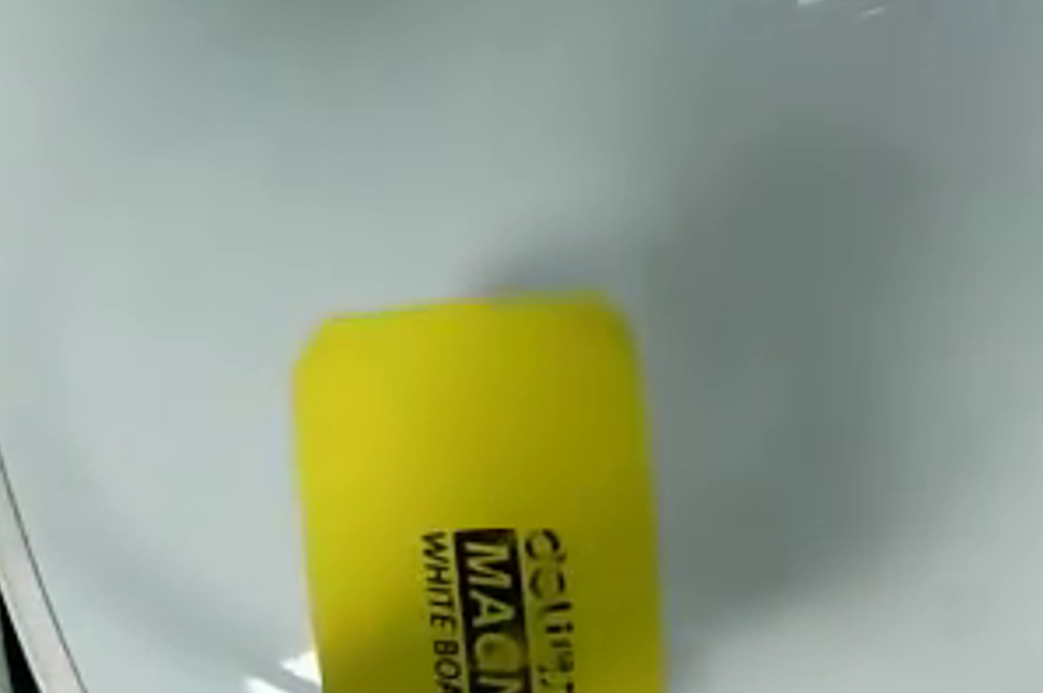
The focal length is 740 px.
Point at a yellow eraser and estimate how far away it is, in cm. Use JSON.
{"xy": [470, 435], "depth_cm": 9.9}
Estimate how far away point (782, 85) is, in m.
0.18
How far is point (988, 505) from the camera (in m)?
0.17
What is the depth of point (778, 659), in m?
0.17
